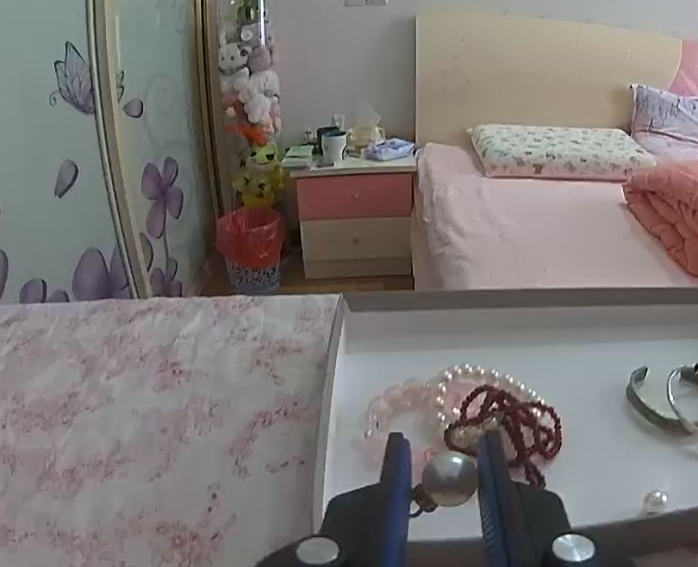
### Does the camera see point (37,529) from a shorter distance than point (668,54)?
Yes

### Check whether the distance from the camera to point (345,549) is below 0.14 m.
Yes

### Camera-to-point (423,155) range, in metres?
2.00 m

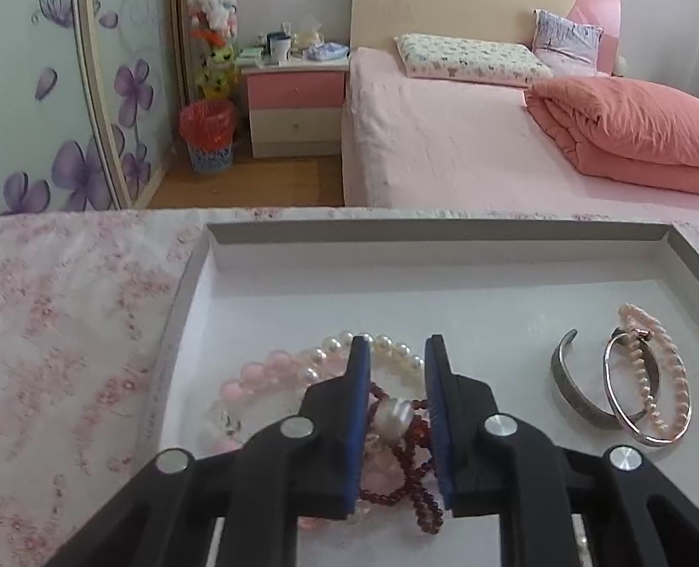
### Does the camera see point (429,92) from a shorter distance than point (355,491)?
No

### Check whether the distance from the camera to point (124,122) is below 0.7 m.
No

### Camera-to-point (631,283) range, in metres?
0.24 m

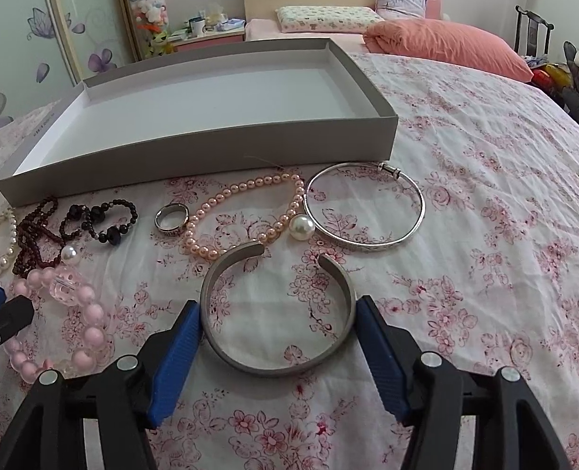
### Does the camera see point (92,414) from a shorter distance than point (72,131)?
Yes

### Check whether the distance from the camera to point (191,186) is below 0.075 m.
No

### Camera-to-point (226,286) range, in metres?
0.14 m

